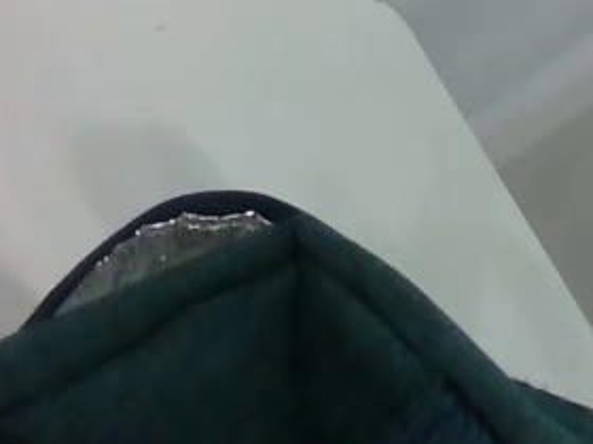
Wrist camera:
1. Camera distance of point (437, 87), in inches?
~34.3 inches
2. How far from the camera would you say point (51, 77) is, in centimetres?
~50.8 centimetres
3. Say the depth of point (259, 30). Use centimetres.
~69.0 centimetres
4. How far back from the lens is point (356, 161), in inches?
~27.4 inches
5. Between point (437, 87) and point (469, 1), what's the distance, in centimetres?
~9.5 centimetres
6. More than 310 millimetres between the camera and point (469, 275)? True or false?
true
